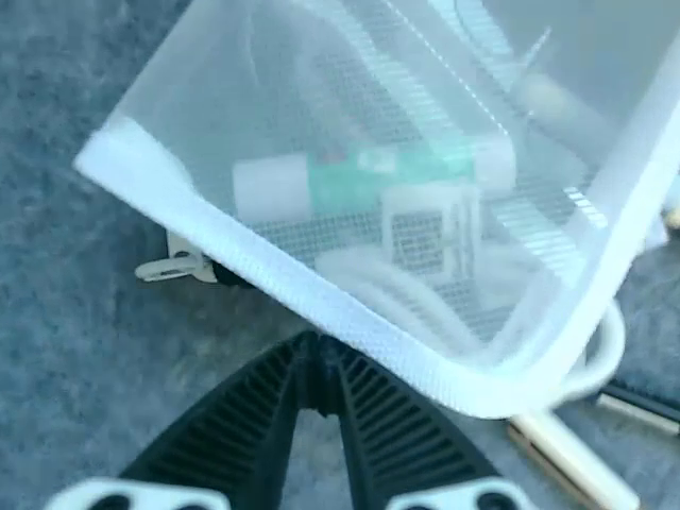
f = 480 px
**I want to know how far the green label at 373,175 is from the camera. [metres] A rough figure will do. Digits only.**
0.15

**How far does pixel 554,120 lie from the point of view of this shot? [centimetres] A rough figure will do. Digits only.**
16

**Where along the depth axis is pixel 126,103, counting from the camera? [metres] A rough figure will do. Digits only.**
0.15

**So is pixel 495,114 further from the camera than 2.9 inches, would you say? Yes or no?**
yes

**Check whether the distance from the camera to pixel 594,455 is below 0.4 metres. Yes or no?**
yes

